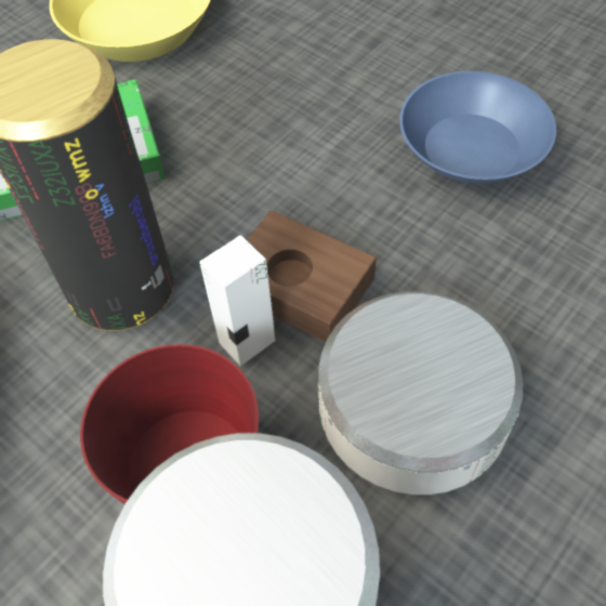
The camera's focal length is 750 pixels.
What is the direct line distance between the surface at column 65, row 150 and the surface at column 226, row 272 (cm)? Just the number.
8
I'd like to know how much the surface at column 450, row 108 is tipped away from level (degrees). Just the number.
47
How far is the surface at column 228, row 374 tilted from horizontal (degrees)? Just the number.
83
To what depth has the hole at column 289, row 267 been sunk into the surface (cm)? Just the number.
1
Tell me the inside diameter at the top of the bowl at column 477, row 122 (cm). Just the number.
8
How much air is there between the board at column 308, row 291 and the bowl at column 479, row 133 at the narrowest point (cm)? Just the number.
6
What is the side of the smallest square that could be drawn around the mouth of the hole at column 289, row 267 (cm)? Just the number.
2
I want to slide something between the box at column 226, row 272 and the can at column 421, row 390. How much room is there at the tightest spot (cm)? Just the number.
3
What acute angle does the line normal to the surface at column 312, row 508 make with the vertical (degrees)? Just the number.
0
